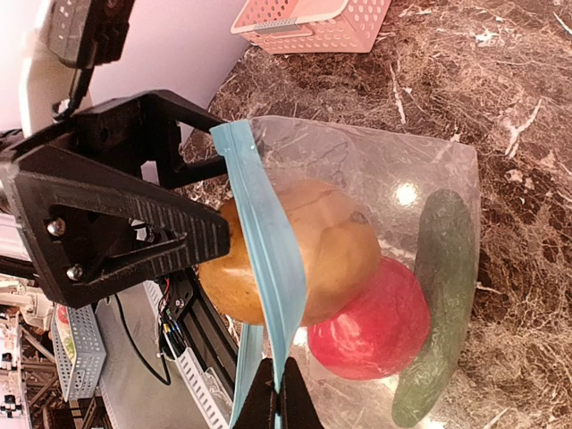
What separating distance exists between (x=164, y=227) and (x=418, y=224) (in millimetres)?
223

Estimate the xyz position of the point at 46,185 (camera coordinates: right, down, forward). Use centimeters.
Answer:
(-7.4, -1.0, 7.9)

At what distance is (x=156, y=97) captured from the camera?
16.3 cm

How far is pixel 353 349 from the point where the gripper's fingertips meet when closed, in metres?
0.07

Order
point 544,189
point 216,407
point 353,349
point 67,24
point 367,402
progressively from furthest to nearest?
point 216,407 > point 367,402 > point 544,189 > point 353,349 > point 67,24

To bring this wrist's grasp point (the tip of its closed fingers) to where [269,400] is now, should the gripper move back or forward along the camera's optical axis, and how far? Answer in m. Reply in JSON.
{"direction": "back", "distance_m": 0.026}

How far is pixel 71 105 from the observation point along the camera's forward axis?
120 mm

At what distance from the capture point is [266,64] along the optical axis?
18.03 inches

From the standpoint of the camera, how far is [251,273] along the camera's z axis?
0.382 feet

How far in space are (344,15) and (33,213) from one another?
1.060 ft

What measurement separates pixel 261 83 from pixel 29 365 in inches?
154.27

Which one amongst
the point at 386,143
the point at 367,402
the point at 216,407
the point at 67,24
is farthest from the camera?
the point at 216,407

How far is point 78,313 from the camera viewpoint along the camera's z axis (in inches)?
25.23

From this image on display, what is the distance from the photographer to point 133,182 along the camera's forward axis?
3.69 inches

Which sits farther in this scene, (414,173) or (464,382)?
(414,173)

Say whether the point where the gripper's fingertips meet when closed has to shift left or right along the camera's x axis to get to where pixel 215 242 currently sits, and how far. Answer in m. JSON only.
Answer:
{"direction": "left", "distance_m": 0.021}

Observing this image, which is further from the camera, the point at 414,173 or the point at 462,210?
the point at 414,173

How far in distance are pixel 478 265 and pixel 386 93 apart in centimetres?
20.3

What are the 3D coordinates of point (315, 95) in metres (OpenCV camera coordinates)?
(0.048, -0.154, 0.372)

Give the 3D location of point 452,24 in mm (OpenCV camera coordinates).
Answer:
(199, -217, 263)

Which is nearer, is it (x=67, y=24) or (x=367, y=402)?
(x=67, y=24)

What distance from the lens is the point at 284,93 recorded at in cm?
41.1

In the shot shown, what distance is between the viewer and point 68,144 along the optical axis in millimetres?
119

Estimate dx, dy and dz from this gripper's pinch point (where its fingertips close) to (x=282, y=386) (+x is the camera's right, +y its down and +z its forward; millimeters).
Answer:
(1, -6, -19)

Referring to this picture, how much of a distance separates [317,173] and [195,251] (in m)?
0.25

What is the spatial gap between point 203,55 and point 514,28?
515mm

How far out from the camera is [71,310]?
63.0 cm
